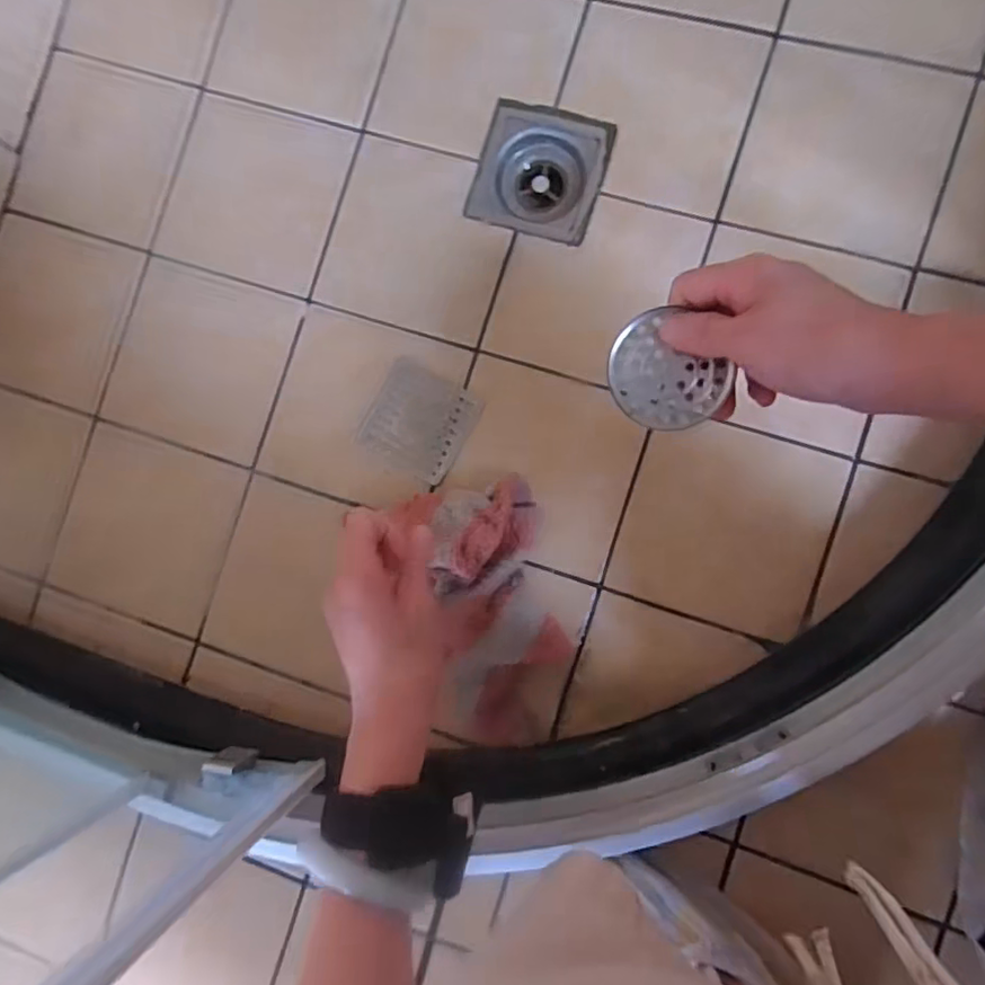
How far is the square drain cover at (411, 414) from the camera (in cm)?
53.4
